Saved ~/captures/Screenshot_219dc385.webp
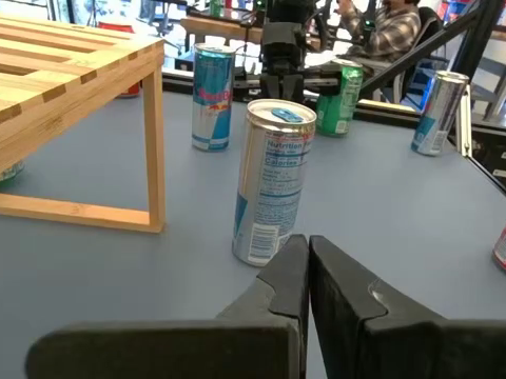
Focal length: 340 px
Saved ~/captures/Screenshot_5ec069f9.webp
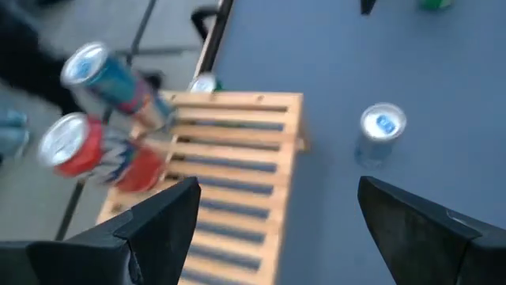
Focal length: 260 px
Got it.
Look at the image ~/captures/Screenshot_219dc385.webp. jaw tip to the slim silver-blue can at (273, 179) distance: 156 mm
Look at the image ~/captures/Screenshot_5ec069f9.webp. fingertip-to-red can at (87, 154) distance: 214 mm
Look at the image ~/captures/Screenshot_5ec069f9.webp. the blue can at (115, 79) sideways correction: 163 mm to the left
